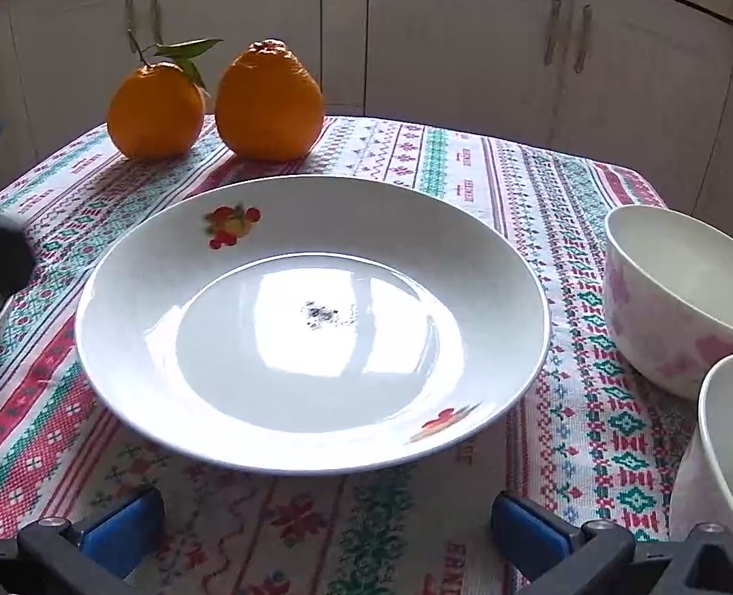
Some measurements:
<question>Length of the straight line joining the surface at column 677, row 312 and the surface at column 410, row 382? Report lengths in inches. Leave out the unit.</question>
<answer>4.2</answer>
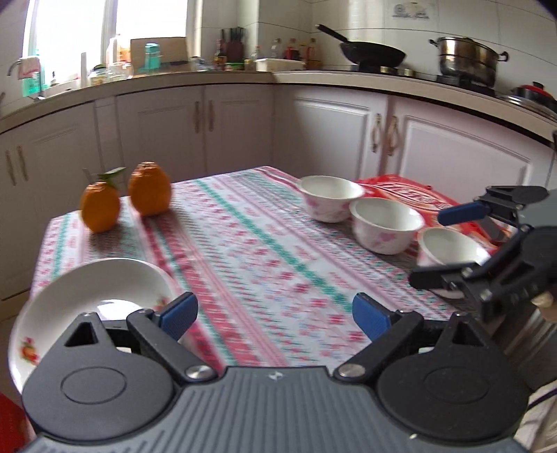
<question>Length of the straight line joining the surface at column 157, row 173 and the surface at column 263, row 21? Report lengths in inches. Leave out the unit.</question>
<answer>53.6</answer>
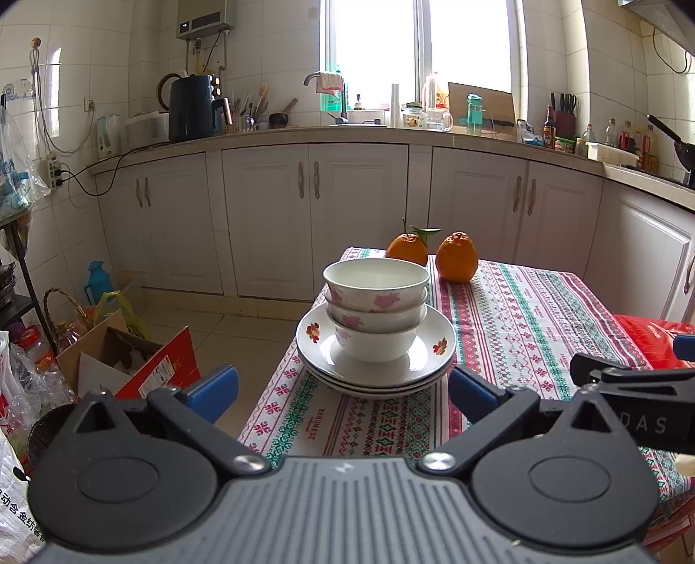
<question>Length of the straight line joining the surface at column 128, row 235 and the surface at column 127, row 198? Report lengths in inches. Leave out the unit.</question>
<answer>8.2</answer>
